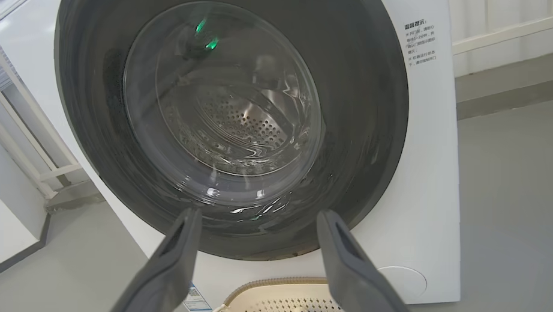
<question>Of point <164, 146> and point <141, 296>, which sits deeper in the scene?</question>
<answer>Point <164, 146></answer>
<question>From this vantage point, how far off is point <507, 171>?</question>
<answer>80.5 cm</answer>
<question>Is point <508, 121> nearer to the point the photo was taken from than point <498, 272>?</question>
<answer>No</answer>
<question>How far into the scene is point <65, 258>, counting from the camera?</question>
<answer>113.2 cm</answer>
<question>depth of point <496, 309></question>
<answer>51.4 cm</answer>
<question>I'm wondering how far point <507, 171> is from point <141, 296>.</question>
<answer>96.9 cm</answer>
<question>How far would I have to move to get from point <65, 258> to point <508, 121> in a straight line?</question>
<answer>172.1 cm</answer>
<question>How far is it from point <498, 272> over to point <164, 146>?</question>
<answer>65.1 cm</answer>
